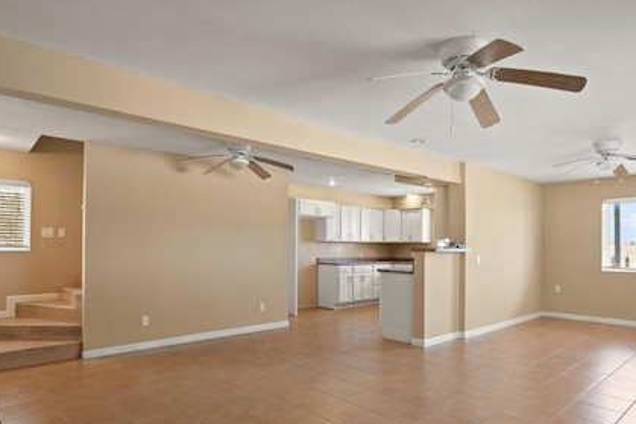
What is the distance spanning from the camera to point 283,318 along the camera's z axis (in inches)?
265

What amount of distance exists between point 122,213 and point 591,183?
7.41 metres

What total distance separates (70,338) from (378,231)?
6.55 meters

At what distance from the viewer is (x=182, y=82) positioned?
3.45 m

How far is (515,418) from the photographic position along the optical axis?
113 inches

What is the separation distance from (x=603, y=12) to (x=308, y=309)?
7384 mm

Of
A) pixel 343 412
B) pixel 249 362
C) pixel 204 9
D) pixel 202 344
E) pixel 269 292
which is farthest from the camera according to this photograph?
pixel 269 292

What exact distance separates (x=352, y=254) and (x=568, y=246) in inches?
180

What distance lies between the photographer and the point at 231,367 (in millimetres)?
4486

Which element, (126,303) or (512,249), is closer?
(126,303)

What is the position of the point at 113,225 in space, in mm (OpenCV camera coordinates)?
(-2458, 200, 5331)

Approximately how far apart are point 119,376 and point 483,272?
4.93 meters

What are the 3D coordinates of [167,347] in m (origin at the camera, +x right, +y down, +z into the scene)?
(-1.93, 1.78, 5.47)

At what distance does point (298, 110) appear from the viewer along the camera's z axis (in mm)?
3924

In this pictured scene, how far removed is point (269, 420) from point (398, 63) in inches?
107

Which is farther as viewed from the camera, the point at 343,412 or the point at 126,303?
the point at 126,303

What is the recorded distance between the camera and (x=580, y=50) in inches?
102

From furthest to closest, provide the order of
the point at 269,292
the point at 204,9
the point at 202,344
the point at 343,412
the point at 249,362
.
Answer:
the point at 269,292 → the point at 202,344 → the point at 249,362 → the point at 343,412 → the point at 204,9

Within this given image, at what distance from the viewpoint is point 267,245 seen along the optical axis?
6.67 m

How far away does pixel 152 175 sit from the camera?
570 cm

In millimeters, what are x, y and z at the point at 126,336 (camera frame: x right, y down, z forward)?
(-2339, 1563, 5258)

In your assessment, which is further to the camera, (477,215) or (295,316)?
(295,316)

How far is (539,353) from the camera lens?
4751mm
